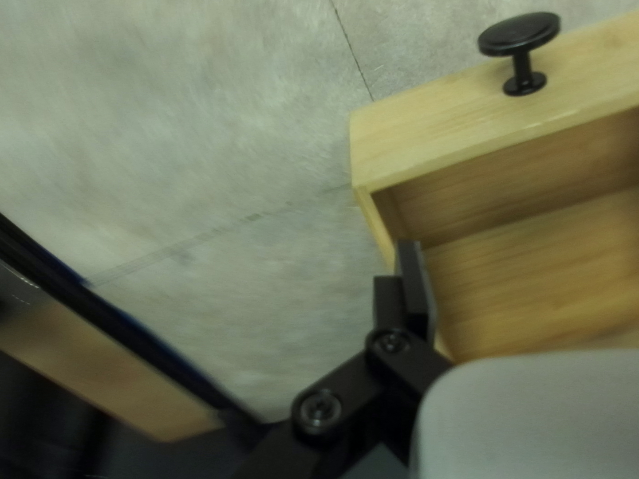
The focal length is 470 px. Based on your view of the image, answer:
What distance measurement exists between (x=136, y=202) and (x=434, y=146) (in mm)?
277

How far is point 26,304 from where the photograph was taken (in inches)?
18.54

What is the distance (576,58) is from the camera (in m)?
0.19

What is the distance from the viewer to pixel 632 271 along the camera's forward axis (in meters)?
0.29

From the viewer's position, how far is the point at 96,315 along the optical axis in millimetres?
461

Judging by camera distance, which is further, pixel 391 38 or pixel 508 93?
pixel 391 38

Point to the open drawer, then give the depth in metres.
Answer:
(464, 115), 0.194 metres

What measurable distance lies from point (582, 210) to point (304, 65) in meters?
0.19

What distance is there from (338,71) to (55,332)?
1.310 ft

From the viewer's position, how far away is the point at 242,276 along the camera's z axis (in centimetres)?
44.6

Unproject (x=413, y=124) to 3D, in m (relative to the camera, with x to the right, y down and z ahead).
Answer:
(0.041, -0.050, 0.205)

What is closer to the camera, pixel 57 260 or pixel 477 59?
pixel 477 59

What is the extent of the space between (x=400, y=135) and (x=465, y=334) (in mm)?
183

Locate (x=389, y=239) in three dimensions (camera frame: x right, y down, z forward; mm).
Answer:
(31, 0, 208)

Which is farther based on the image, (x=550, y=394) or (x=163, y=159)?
(x=163, y=159)

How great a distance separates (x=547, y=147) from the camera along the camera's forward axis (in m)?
0.24

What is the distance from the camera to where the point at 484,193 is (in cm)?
26.4

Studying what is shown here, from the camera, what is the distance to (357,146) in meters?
0.21
